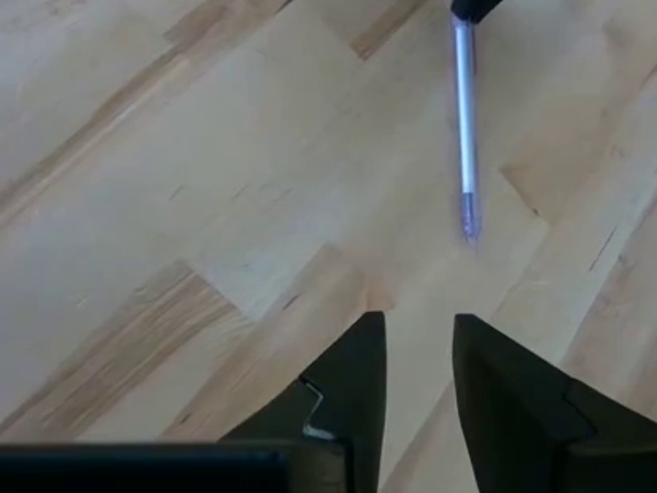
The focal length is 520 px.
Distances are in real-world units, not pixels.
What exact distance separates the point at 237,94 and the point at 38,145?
0.259 ft

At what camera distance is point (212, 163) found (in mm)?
219

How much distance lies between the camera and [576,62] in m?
0.30

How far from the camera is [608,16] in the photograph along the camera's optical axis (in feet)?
1.02

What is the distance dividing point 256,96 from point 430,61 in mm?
95

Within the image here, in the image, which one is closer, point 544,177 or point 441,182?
point 441,182

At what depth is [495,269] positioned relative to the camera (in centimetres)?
25.4

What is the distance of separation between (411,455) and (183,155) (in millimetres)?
162

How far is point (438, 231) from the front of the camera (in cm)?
24.8

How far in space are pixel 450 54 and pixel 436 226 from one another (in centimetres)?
9.5

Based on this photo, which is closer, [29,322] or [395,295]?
[29,322]

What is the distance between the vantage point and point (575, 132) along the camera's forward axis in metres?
0.29

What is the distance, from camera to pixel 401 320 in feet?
0.77

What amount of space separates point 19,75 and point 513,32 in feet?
0.79

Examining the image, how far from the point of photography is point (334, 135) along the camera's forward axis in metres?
0.24

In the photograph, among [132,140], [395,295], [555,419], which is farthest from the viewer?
[395,295]

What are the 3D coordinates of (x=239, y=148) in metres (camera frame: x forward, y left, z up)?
(0.224, 0.038, 0.042)

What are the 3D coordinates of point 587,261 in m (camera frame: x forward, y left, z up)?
(0.275, -0.145, -0.008)

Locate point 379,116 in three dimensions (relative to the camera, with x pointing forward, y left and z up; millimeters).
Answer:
(248, -25, 63)

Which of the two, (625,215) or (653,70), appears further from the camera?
(653,70)

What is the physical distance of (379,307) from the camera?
232mm

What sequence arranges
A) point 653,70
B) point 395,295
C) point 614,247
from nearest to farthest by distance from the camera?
1. point 395,295
2. point 614,247
3. point 653,70
